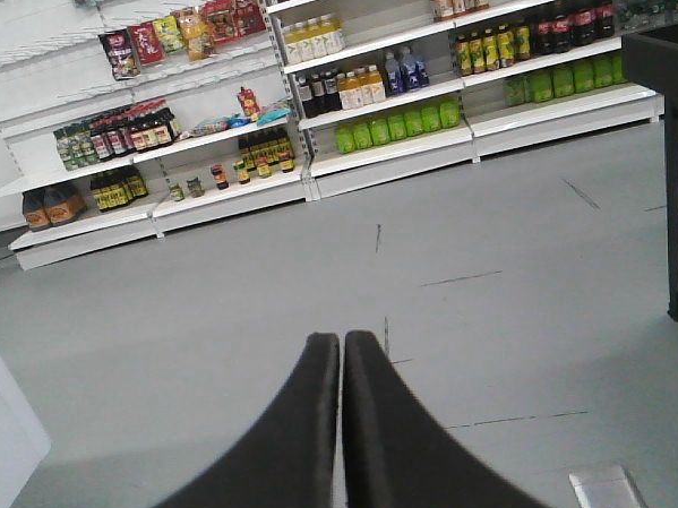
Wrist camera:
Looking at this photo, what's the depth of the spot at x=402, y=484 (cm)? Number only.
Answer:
6.7
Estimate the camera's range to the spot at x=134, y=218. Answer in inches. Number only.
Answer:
125.7
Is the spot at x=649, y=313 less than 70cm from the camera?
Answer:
no
